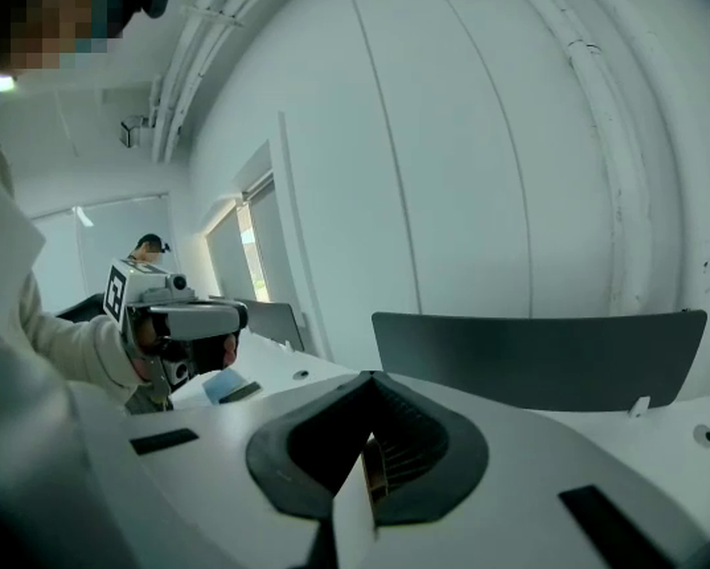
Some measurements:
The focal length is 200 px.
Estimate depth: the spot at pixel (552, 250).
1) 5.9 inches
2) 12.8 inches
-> 2) 12.8 inches
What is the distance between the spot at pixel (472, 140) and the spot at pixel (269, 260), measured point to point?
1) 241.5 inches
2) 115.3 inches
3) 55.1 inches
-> 3) 55.1 inches
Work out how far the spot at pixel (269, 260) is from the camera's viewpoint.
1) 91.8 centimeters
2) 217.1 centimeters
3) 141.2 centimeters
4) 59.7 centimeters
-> 3) 141.2 centimeters
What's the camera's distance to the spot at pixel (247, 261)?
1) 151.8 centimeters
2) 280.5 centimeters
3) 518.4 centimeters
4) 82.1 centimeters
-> 1) 151.8 centimeters
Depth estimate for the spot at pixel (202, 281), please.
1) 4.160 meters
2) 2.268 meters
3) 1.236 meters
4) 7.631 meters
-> 2) 2.268 meters
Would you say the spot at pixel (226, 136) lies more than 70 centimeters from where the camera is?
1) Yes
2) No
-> 1) Yes
